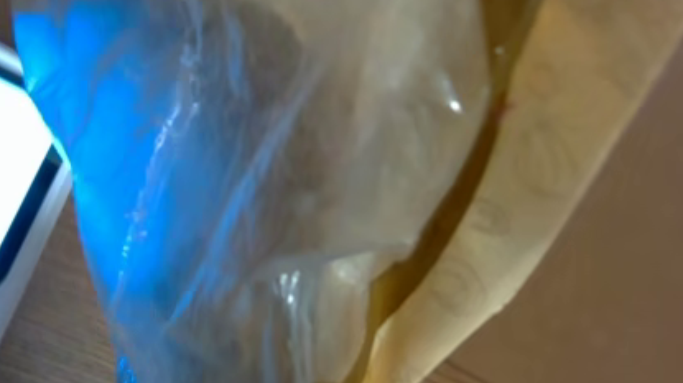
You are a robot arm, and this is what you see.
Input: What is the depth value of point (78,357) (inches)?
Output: 9.9
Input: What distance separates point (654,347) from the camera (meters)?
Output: 0.467
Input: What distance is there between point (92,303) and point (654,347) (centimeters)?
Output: 43.9
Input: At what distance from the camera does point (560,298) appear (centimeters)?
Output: 41.8
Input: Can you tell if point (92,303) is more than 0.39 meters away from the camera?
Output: nope
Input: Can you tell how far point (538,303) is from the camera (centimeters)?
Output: 41.0
